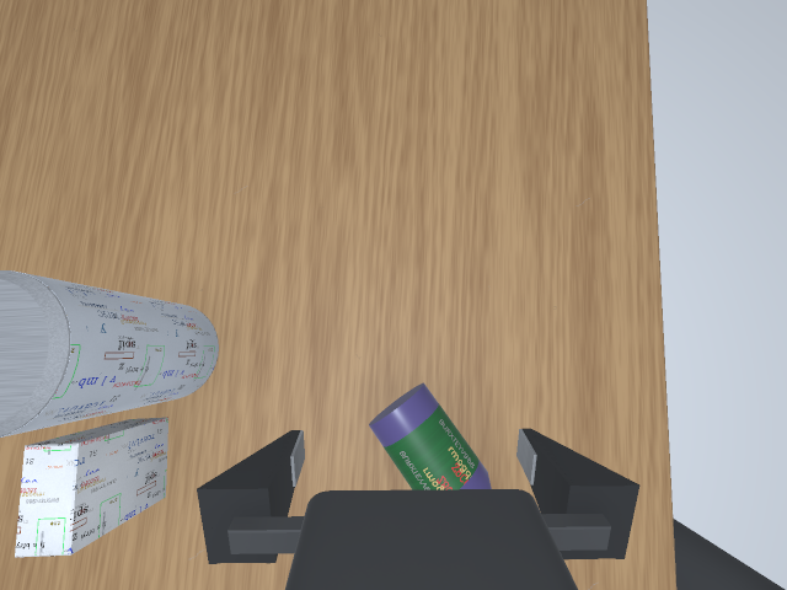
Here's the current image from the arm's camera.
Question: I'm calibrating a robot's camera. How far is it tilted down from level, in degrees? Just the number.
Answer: 81

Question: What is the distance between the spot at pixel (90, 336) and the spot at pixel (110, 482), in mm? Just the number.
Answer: 103

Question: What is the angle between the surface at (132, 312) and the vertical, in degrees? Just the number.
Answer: 0

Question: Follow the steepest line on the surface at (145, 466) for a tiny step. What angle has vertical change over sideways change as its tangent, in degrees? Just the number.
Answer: 90

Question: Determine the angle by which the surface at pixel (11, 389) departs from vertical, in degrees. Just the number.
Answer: 90

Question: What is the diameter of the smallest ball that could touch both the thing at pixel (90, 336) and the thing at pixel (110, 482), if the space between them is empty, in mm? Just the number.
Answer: 12

